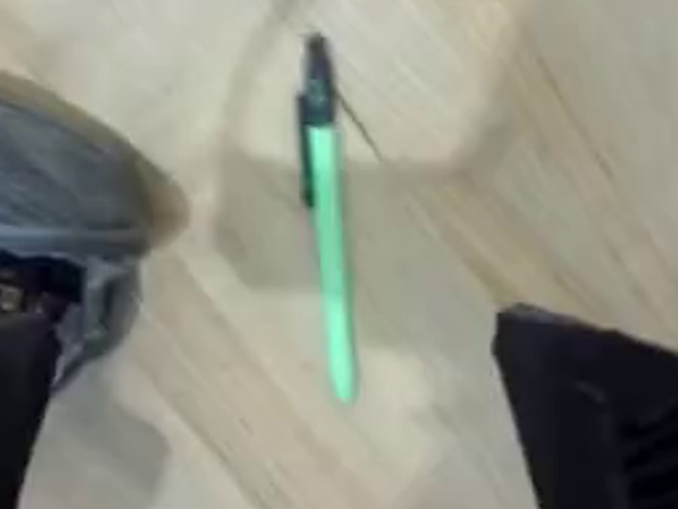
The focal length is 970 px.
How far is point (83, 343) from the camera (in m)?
0.360
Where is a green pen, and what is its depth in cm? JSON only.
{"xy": [319, 99], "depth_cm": 35.2}
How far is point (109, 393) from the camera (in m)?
0.414
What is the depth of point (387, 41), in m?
0.350
